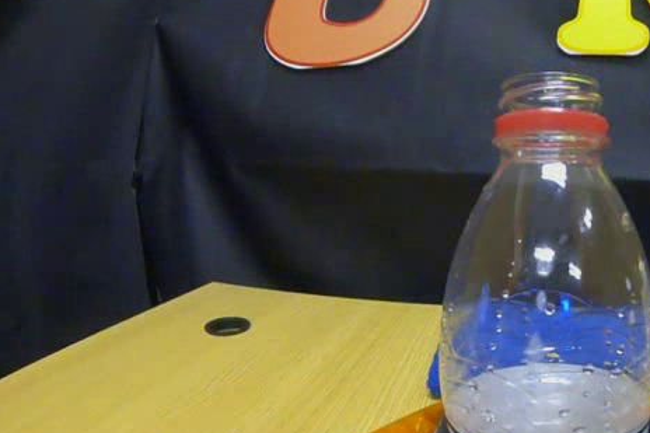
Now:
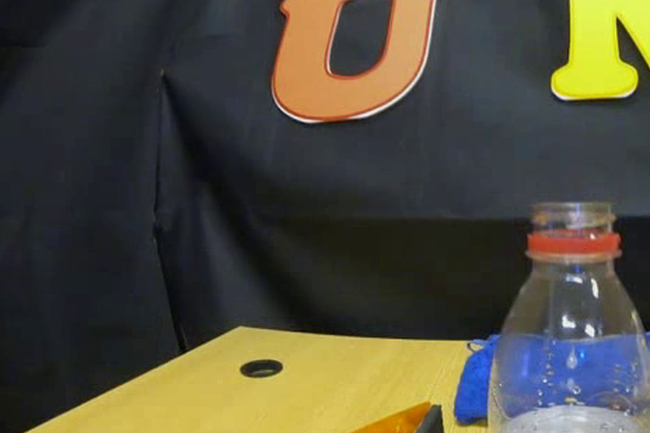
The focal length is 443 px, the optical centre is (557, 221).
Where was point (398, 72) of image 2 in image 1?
[396, 19]
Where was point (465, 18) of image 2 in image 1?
out of view
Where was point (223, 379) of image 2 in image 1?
[187, 336]
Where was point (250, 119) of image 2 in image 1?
[239, 66]
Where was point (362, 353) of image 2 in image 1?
[335, 315]
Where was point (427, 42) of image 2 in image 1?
out of view
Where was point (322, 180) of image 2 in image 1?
[308, 129]
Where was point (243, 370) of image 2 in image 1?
[208, 328]
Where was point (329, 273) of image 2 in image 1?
[309, 229]
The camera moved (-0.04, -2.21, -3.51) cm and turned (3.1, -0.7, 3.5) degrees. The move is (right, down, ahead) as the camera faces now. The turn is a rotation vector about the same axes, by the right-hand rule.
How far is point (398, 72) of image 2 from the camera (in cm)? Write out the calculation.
Same point in image 1: (396, 19)
Lens distortion: too large to triangulate
Depth ≈ 51.3 cm
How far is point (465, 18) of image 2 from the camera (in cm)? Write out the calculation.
Same point in image 1: out of view, so can't triangulate
Depth ≈ 51.2 cm
